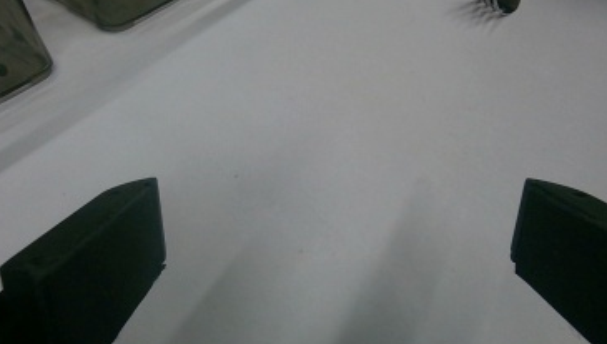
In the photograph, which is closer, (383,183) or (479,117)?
(383,183)

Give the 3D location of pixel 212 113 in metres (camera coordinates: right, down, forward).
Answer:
(-0.041, -0.026, 0.163)

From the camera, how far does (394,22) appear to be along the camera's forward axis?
0.742 feet

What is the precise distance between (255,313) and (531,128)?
0.547 feet

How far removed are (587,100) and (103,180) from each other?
256 millimetres

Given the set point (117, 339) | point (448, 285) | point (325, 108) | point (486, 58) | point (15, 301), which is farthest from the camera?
point (486, 58)

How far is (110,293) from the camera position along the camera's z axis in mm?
69

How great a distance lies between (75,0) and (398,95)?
0.171 metres

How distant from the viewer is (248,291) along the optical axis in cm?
12.2

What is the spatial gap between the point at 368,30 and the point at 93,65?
0.494ft

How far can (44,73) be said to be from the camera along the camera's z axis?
0.160m

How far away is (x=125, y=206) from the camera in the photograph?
0.074 metres

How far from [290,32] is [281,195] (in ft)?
0.354

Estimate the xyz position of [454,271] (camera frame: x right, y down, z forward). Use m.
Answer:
(0.057, 0.038, 0.136)

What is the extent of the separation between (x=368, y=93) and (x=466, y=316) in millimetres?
111

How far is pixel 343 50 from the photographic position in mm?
202

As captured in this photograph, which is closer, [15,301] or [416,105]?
[15,301]

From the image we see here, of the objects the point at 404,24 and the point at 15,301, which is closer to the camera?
the point at 15,301

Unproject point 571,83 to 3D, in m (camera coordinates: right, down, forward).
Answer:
(0.162, -0.053, 0.215)

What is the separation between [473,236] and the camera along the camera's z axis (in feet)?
0.479

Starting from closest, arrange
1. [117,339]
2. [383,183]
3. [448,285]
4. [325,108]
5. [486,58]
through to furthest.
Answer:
[117,339] < [448,285] < [383,183] < [325,108] < [486,58]

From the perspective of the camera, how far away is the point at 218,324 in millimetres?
115

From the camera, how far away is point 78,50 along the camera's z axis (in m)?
0.174
